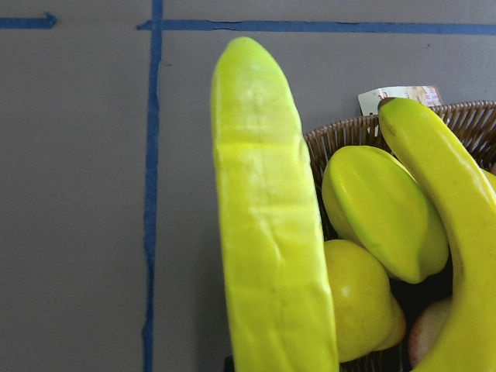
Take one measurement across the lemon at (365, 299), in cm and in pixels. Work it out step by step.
True size ≈ 6.2 cm
Edge pixels: (359, 246), (372, 350)
Apparent size = √((372 − 359)² + (350 − 246)²) = 105 px
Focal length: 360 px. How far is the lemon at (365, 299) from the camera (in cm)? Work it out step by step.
Distance from the camera = focal length × true size ÷ apparent size = 360 × 6.2 ÷ 105 = 21.3 cm
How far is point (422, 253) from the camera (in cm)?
21.7
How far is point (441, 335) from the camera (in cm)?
19.1
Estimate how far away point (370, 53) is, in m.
0.320
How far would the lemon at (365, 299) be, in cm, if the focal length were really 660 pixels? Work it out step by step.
Distance from the camera = focal length × true size ÷ apparent size = 660 × 6.2 ÷ 105 = 39.0 cm
